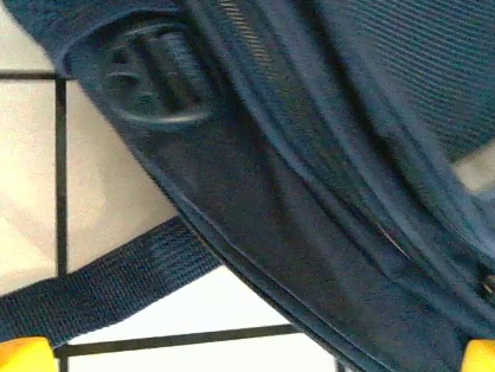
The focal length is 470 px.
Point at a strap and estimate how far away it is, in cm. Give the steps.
Pixel: (66, 307)
Edges: (30, 285), (57, 345)
Span in pixels = √((57 − 30)² + (345 − 285)²) = 66 px
Physical span ≈ 2.2 cm
Distance = focal length × physical span ÷ span in pixels = 470 × 2.2 ÷ 66 = 15.7 cm
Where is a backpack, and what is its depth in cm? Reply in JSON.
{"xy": [372, 97], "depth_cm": 12.9}
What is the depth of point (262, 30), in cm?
12.9
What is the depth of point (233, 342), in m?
0.171
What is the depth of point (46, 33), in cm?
13.2
